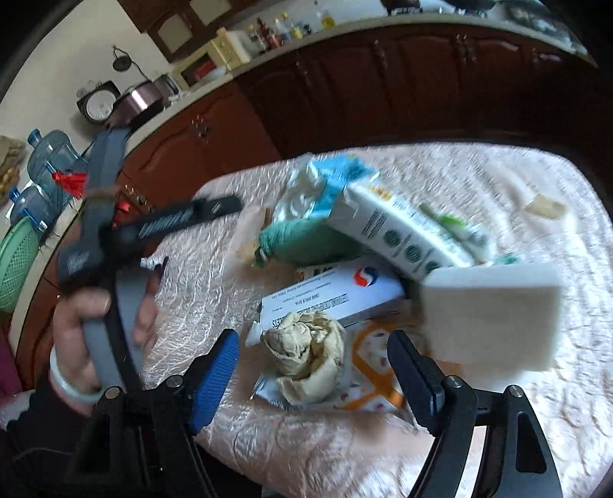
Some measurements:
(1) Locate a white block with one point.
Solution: column 494, row 313
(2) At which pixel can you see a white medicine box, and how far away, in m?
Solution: column 337, row 299, 0.150 m
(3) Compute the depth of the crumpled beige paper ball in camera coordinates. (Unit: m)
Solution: About 0.117 m.
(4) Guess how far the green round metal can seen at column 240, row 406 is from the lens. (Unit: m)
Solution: The camera can't see the green round metal can from here.
